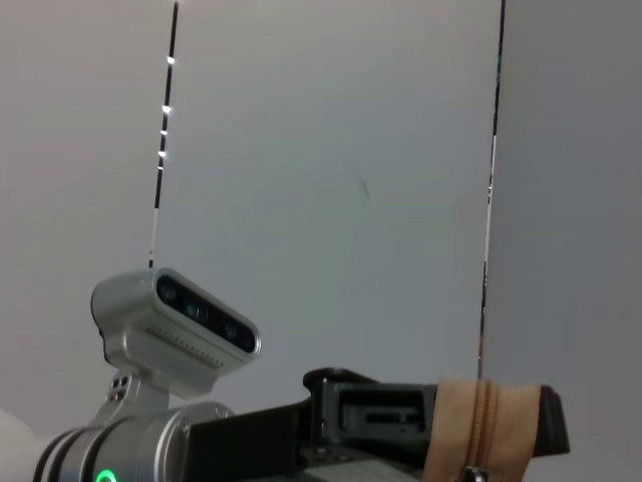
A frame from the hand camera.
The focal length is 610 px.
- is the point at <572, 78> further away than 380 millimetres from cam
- yes
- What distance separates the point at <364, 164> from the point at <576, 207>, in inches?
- around 10.2 inches
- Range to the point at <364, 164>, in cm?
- around 76.5 centimetres
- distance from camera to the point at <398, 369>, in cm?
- around 77.9 centimetres
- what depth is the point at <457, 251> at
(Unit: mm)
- around 811 millimetres
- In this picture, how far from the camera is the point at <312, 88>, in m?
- around 0.744 metres
